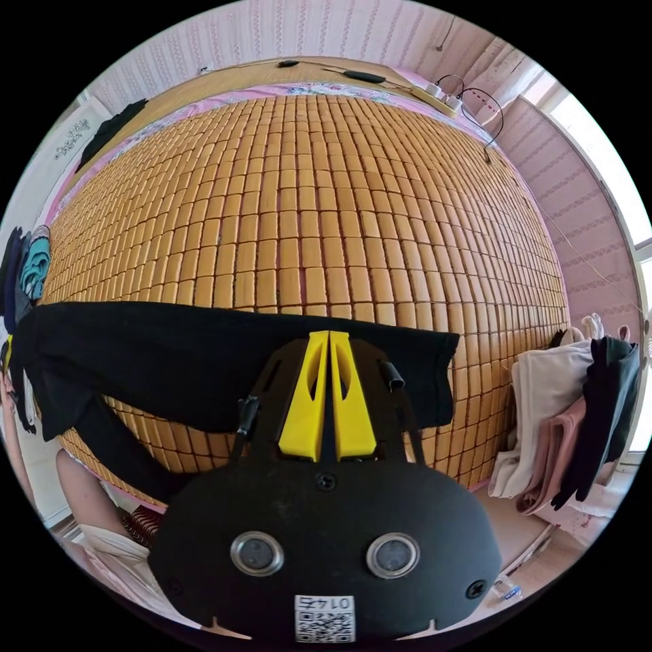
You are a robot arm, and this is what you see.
The point at column 236, row 229 — depth?
19.9 centimeters

What is the true 3D distance from the black pants located at column 170, row 353 to the bamboo mat located at column 305, row 204?
24.4 centimeters

In terms of depth, which comes first from the camera: the black pants located at column 170, row 353 or the bamboo mat located at column 305, row 204?
The black pants

Estimate depth: the point at column 240, row 361.
18.5 centimeters

is the point at column 499, row 341 nearer to camera compared to the point at column 176, row 255
No

